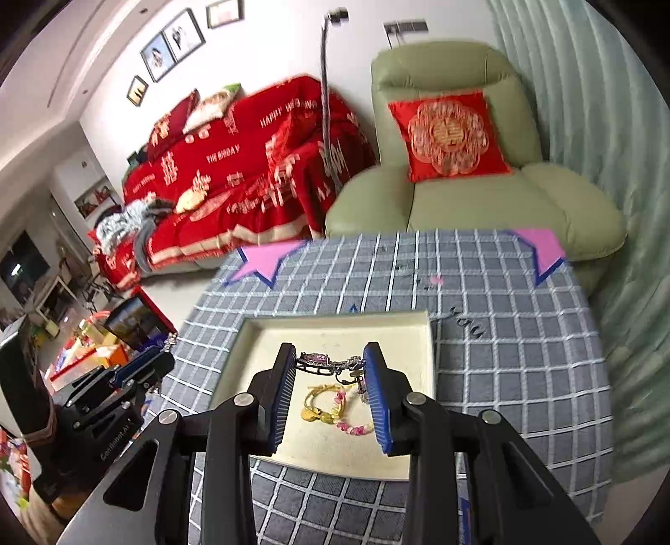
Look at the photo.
(1) How far into the scene is pixel (501,180), counting from the camera?
Solution: Roughly 68.4 cm
(2) Between pixel (344,247) and pixel (385,115), how far is it?
Solution: Roughly 81.6 cm
(3) depth from camera for pixel (414,242)
Solution: Roughly 46.0 cm
(4) With pixel (365,498) as zero, what's the depth of pixel (379,99)?
Solution: Roughly 72.3 cm
(5) So which is further, pixel (385,115) or pixel (236,74)?
Solution: Pixel (236,74)
